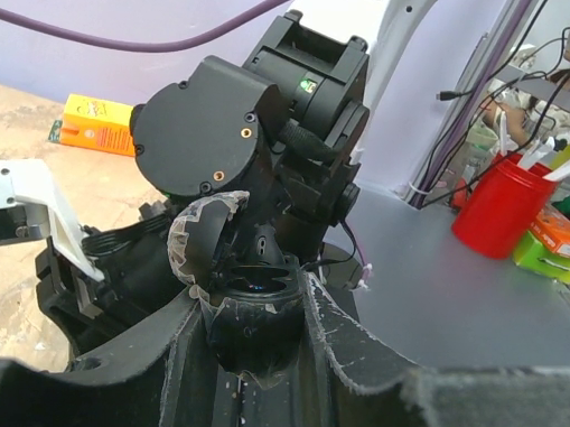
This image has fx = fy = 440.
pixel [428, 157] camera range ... 77 centimeters.
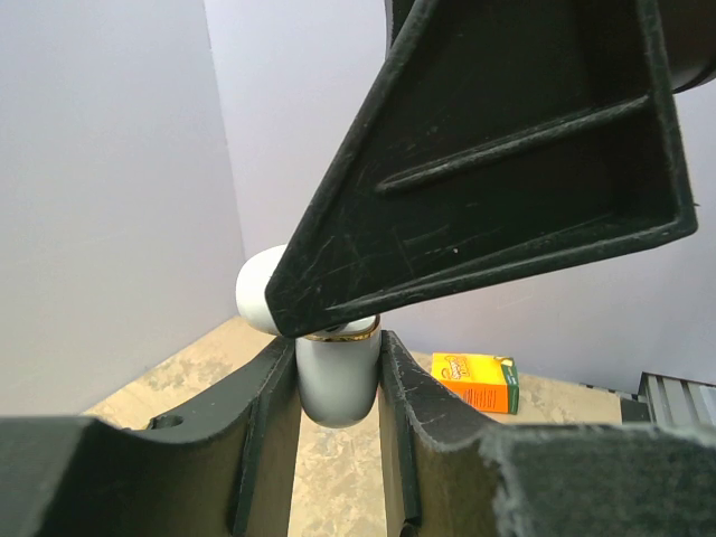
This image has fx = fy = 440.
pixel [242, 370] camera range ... 10 centimeters.
